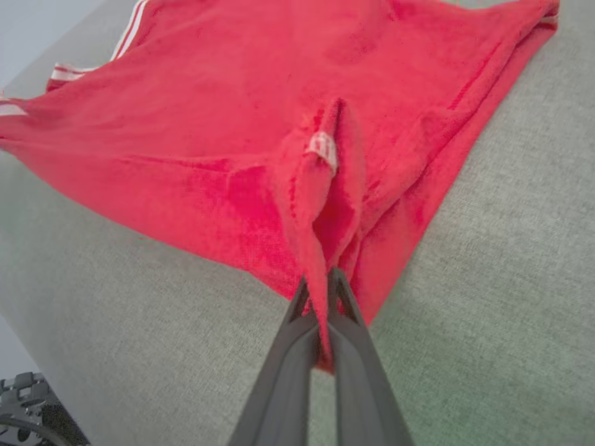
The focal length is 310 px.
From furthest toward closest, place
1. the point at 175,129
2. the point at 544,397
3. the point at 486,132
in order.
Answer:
the point at 175,129 → the point at 486,132 → the point at 544,397

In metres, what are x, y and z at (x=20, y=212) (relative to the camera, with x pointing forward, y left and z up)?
(0.294, 0.257, 0.010)

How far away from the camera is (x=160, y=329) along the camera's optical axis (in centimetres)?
18.7

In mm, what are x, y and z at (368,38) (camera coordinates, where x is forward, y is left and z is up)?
(207, -49, 128)

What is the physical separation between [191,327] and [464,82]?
0.714 ft

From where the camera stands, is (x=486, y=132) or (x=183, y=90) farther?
(x=183, y=90)

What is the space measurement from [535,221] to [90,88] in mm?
366

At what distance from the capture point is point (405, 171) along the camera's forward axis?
0.153 meters

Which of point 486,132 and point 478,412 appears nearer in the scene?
point 478,412

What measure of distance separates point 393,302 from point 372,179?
0.206 feet

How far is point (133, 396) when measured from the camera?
0.178 metres

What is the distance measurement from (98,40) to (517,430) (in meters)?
0.544

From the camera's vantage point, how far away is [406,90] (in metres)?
0.186

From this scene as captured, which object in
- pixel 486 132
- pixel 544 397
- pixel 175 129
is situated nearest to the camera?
pixel 544 397

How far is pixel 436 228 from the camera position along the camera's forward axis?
15.2cm

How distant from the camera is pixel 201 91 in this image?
249 mm

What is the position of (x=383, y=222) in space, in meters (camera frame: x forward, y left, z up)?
(0.150, -0.043, 0.000)

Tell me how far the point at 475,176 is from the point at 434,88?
6.4 centimetres

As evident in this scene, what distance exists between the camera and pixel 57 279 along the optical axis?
0.239 metres

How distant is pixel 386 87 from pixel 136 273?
20.3 centimetres

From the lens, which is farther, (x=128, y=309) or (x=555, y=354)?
(x=128, y=309)

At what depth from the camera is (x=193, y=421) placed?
0.160 m

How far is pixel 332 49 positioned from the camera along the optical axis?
206mm
